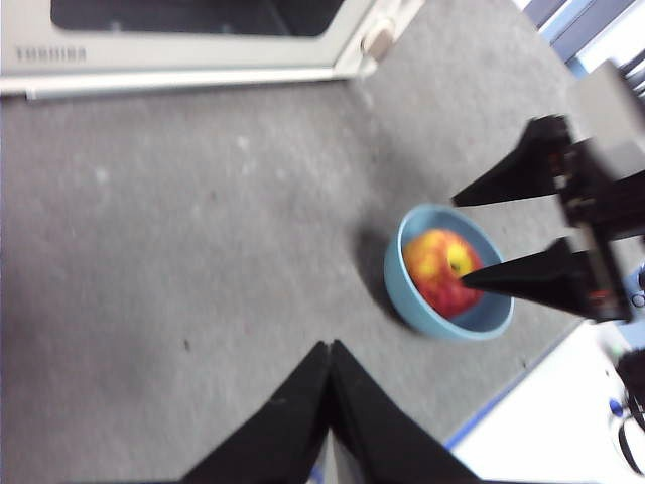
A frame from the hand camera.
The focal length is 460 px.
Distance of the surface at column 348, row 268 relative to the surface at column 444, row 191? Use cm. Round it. 19 cm
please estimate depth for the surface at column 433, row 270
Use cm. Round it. 38 cm
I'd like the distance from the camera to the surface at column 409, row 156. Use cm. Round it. 53 cm
